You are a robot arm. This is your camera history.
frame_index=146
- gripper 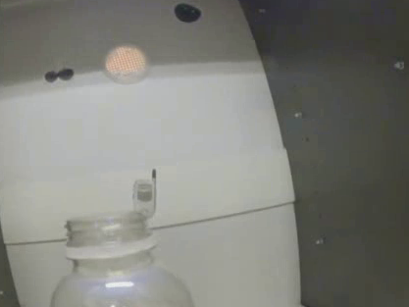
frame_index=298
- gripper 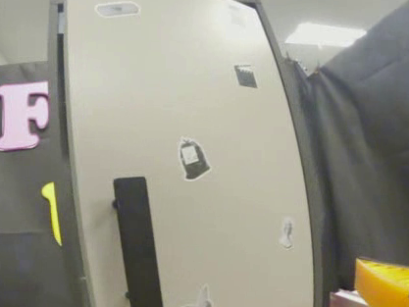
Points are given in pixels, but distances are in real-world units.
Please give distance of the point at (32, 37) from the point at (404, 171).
Straight line: 3160 millimetres.
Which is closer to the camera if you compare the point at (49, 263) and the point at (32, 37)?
The point at (49, 263), by the look of it.
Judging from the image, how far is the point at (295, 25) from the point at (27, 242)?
Around 2997 millimetres, point to point.
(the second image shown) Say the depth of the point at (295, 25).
Roughly 2783 millimetres.
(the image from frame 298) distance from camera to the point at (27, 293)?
The depth is 858 millimetres.
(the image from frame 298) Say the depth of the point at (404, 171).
Its depth is about 971 millimetres.
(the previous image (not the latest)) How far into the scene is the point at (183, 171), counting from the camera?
That's 408 millimetres.
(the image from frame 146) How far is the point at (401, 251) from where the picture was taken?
232 millimetres, roughly.
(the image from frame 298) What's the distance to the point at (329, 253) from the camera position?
Around 1190 millimetres.
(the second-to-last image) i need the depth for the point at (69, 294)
Around 113 millimetres.
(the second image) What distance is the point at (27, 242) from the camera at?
Maybe 941 millimetres.
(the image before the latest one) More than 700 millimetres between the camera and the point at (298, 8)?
No.
